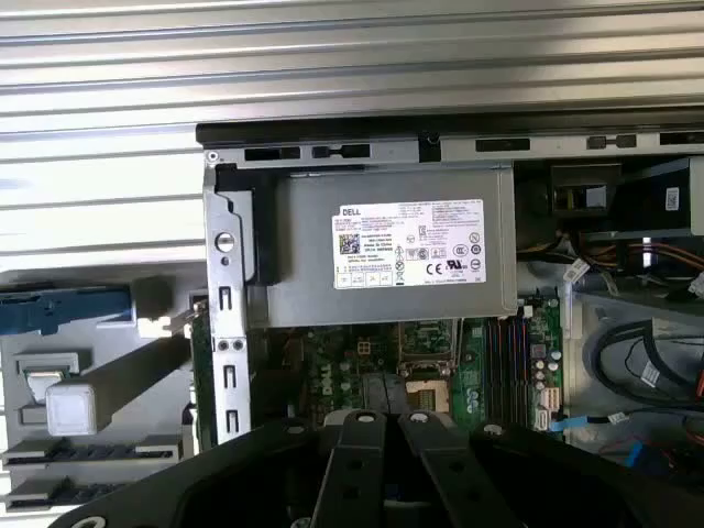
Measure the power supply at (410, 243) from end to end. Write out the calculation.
Real size ≈ 12.1 cm
Endpoints: (278, 250), (513, 238)
Size in pixels = sqrt((513 - 278)^2 + (250 - 238)^2) = 235 px
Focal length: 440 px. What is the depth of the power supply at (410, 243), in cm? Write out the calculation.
Depth = focal length * real size / size in pixels = 440 * 12.1 / 235 = 22.7 cm
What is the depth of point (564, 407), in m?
0.382
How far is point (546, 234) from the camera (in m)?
0.373
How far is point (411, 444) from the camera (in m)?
0.104
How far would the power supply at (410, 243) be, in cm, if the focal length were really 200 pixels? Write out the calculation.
Depth = focal length * real size / size in pixels = 200 * 12.1 / 235 = 10.3 cm
